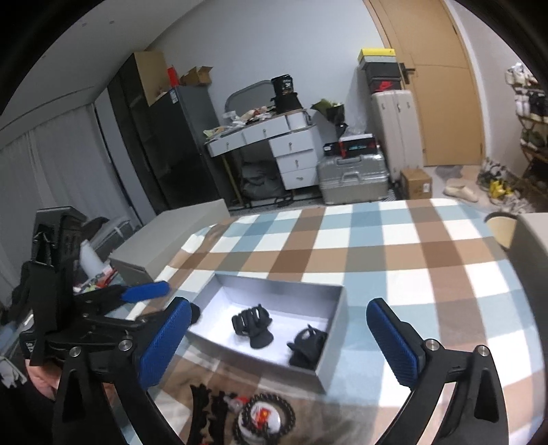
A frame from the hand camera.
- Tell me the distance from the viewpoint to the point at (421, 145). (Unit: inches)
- roughly 45.1 inches
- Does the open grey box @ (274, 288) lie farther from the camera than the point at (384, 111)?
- no
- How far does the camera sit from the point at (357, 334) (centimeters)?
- roughly 20.8 centimeters
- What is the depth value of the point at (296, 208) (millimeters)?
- roughly 1649 millimeters
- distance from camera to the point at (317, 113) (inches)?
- roughly 64.1 inches
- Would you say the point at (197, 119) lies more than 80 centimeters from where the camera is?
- yes
